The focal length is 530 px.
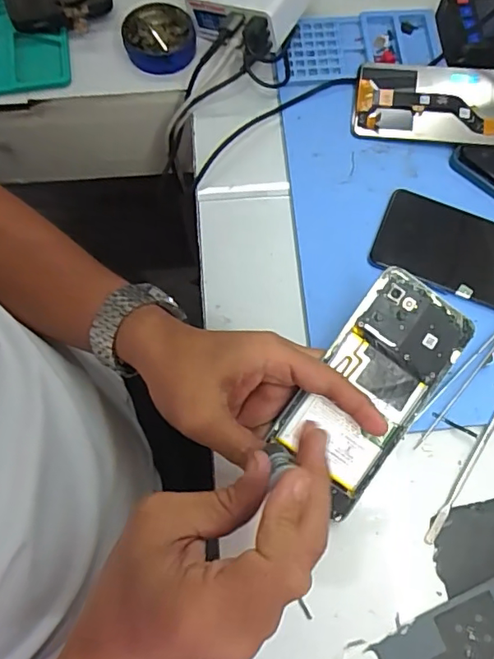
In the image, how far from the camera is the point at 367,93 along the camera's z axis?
1.433 ft

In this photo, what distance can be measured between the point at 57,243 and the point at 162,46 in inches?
8.22

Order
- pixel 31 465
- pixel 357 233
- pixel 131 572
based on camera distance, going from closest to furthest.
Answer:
1. pixel 131 572
2. pixel 31 465
3. pixel 357 233

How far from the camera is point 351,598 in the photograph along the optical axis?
13.42 inches

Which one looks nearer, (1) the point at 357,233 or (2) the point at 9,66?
(1) the point at 357,233

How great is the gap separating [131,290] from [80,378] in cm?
9.4

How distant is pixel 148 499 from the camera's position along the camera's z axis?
26.2cm

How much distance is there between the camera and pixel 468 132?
42.4cm

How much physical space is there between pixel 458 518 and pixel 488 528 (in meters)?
0.022

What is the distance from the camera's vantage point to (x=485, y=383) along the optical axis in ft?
1.218

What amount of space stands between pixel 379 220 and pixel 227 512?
262mm

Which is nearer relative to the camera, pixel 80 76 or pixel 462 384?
pixel 462 384

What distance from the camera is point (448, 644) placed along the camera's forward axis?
327 millimetres

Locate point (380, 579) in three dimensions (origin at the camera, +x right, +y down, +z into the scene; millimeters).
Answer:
(90, 168, 344)

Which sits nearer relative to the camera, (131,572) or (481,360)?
(131,572)

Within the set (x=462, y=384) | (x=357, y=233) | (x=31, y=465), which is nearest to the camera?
(x=31, y=465)

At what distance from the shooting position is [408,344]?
342 mm

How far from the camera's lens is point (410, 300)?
34.1 cm

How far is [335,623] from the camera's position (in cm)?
33.7

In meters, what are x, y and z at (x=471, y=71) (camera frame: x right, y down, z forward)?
(0.189, -0.217, 0.436)

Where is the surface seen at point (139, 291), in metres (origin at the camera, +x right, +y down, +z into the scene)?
(-0.074, -0.026, 0.383)

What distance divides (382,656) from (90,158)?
50.5 centimetres

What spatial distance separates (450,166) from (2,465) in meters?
0.389
